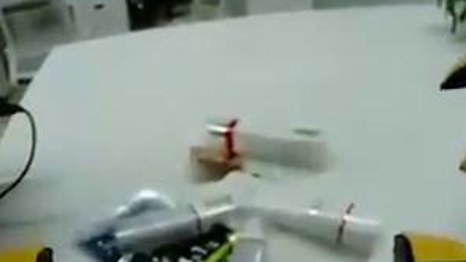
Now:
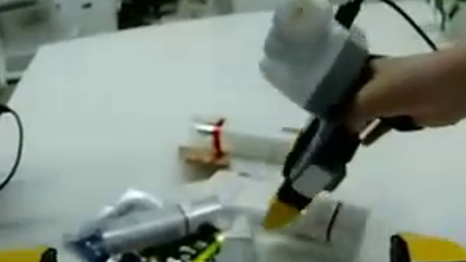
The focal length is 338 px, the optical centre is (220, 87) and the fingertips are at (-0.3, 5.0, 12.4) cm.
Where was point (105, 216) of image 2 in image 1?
[118, 216]
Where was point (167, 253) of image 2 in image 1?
[179, 253]
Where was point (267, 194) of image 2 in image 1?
[279, 195]
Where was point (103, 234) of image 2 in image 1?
[116, 233]
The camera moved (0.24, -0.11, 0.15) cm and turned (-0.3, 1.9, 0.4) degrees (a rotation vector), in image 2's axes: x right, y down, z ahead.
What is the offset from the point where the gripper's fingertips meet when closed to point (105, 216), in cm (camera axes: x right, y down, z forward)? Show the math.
Same point in image 1: (118, 216)
Lens distortion: too large to triangulate
Depth ~ 34.3 cm
Right of the camera ~ -12.9 cm
Down from the camera ~ 14.5 cm
Offset = (right, down, depth) - fingertips = (-12.9, 14.5, 34.3) - (-0.3, 5.0, 12.4) = (-12.6, 9.5, 21.9) cm
Is that point where the fingertips would close? no
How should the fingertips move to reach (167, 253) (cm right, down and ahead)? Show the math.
Same point in image 1: (179, 253)
Lens distortion: too large to triangulate
Depth ~ 29.2 cm
Right of the camera ~ -5.1 cm
Down from the camera ~ 15.8 cm
Offset = (right, down, depth) - fingertips = (-5.1, 15.8, 29.2) - (-0.3, 5.0, 12.4) = (-4.8, 10.8, 16.8) cm
Is that point where the fingertips would close? no
